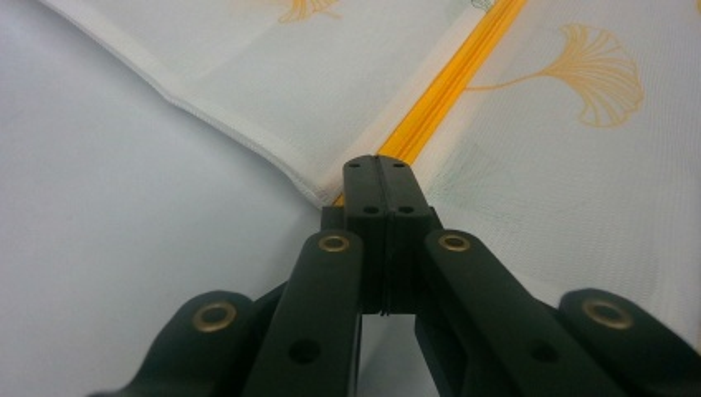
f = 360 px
> How far back from the lens is the orange zipper @ 450,83? (in cm)
14.1cm
> How much larger is the depth of the point at 681,186 than that of the point at 123,351? (in cm)
4.1cm
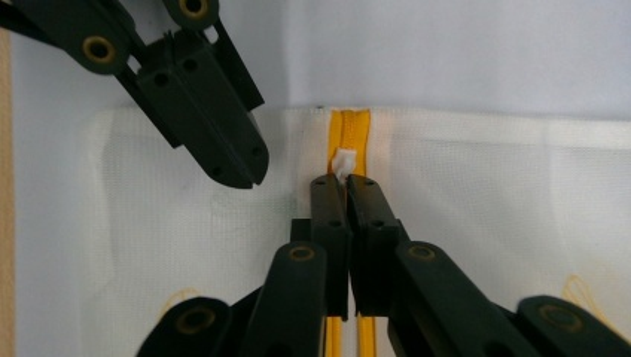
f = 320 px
> How far back from the lens is the bag @ 482,201? (in cm)
11.5cm
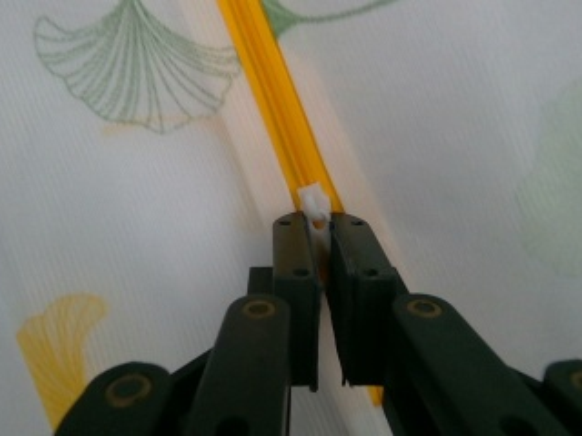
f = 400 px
> How far back from the lens is the point at 517,237? (in cm)
11.5cm
